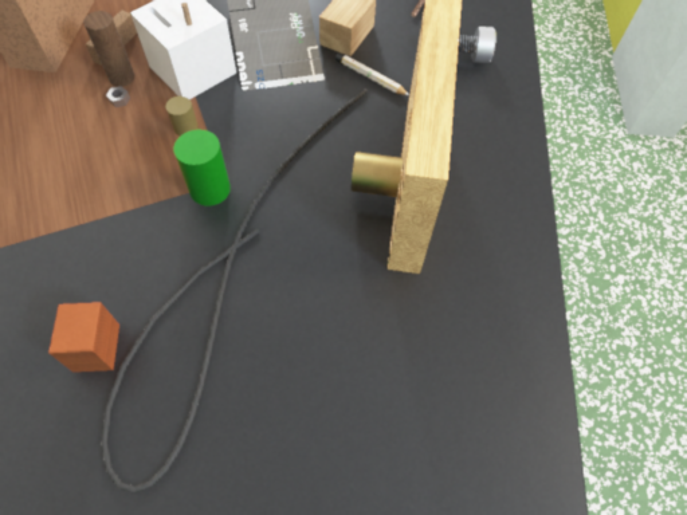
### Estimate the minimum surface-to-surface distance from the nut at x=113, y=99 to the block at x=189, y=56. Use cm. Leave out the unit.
4.2

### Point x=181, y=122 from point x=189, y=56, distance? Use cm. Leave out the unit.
6.9

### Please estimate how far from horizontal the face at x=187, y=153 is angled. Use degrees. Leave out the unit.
1

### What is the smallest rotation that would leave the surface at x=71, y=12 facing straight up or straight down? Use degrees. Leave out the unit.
90

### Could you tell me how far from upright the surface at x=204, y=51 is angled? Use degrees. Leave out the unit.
0

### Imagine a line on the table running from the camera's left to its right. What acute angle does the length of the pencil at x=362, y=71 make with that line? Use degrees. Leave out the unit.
37

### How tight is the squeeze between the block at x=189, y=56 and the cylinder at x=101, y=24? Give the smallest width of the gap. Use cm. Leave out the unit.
1.9

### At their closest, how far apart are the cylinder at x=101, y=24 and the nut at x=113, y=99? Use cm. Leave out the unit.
1.0

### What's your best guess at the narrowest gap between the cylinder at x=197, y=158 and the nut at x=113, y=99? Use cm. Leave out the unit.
12.9

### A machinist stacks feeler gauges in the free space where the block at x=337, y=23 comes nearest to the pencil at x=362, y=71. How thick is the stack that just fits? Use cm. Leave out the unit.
0.7

